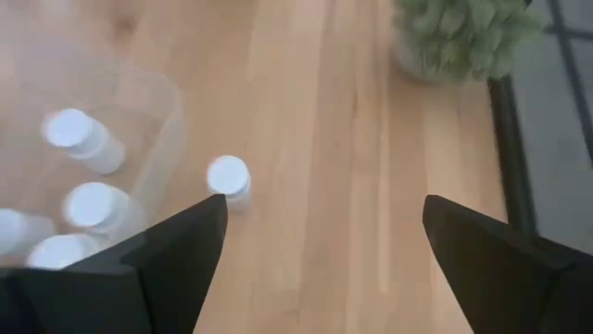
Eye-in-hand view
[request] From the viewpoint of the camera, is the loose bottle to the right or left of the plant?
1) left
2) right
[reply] 1)
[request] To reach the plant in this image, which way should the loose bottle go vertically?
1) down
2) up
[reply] 2)
